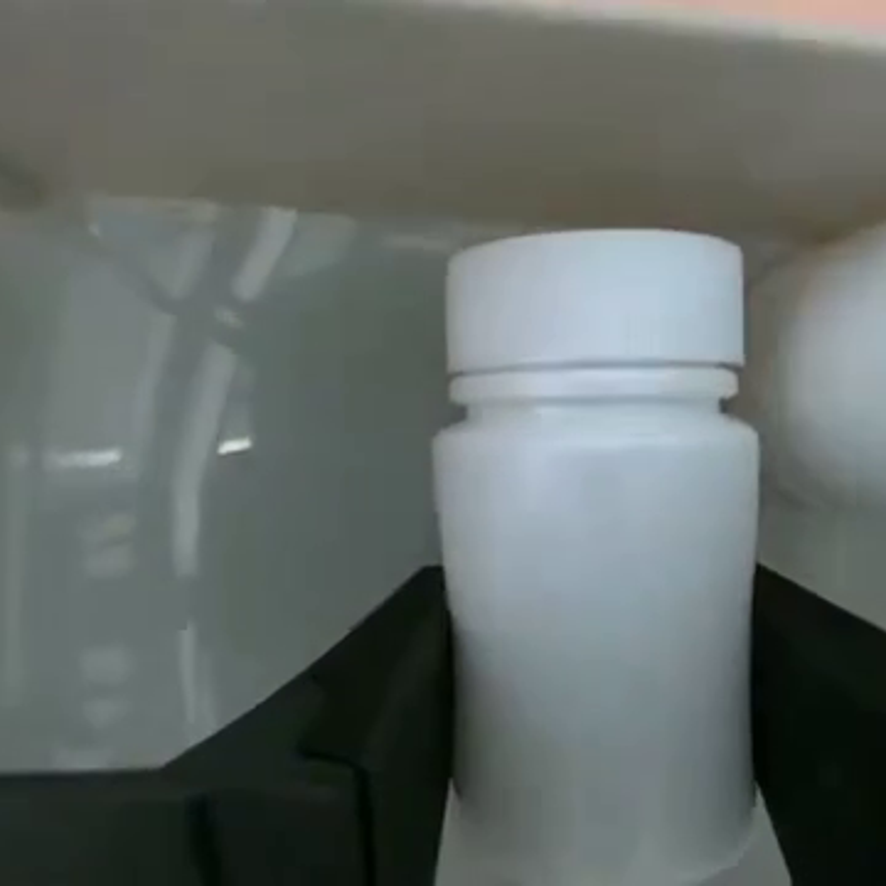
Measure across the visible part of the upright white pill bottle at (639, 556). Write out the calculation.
Actual size ≈ 3.4 cm
Edges: (444, 558), (754, 556)
Size in pixels = √((754 - 444)² + (558 - 556)²) = 310 px
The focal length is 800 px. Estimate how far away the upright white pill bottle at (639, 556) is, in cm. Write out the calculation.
Distance = focal length · actual size / size in pixels = 800 · 3.4 / 310 = 8.8 cm
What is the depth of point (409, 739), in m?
0.074
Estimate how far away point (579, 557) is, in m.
0.081
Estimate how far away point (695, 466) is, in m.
0.082
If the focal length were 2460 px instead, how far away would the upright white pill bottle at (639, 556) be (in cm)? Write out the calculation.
Distance = focal length · actual size / size in pixels = 2460 · 3.4 / 310 = 27.0 cm
